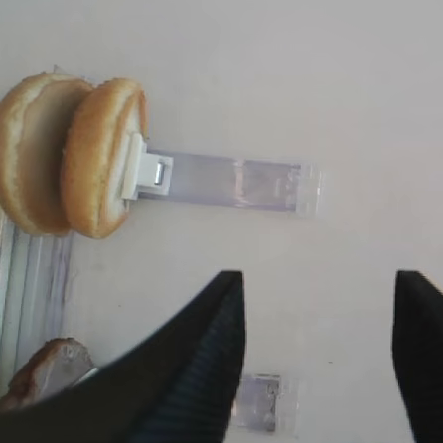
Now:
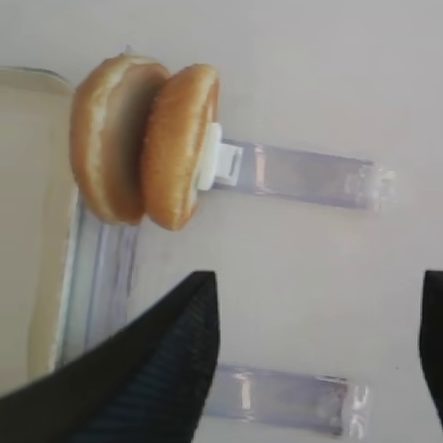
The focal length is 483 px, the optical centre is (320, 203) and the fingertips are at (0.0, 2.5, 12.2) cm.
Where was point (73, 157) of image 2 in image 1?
out of view
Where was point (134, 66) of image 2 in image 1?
[54, 82]
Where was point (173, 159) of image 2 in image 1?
[88, 168]
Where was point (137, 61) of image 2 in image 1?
[58, 78]
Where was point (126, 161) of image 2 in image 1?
[47, 173]
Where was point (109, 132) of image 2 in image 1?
[26, 145]
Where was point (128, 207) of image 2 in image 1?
[49, 217]
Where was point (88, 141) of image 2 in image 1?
[5, 155]
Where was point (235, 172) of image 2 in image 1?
[165, 181]
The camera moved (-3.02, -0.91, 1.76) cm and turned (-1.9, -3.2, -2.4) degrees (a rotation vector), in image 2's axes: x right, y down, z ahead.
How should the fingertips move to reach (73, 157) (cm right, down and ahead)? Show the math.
Match in image 1: out of view, so can't triangulate
Depth by eye ≈ 23.0 cm
Right of the camera ≈ -11.6 cm
Down from the camera ≈ -2.2 cm
From the fingertips = (right, down, depth) - fingertips = (-11.6, -2.2, 23.0) - (0.0, 2.5, 12.2) = (-11.6, -4.7, 10.8) cm
Would the fingertips close on that exact spot? no
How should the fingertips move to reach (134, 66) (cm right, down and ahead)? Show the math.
Match in image 1: (54, 82)
Lens distortion: small
Corrected for the turn = (54, 82) rotated by (1.9, 3.2, 2.4) degrees = (91, 58)
Shift in x = 91 - 134 = -43 px
Pixels from centre = 91 - 320 = -229 px
Depth = (focal length × move right - pixels from centre × move ahead) / shift = (483 × (-3.02) - (-229) × 1.76) / (-43) = (-1458.66 - (-403.04)) / (-43) = -1055.62 / (-43) = 24.5 cm
Right of the camera = (x - centre x) × depth / focal length = (134 - 320) × 24.5 / 483 = -9.4 cm
Down from the camera = (y - centre y) × depth / focal length = (66 - 203) × 24.5 / 483 = -6.9 cm
From the fingertips = (right, down, depth) - fingertips = (-9.4, -6.9, 24.5) - (0.0, 2.5, 12.2) = (-9.4, -9.4, 12.3) cm
Would the fingertips close on that exact spot? no
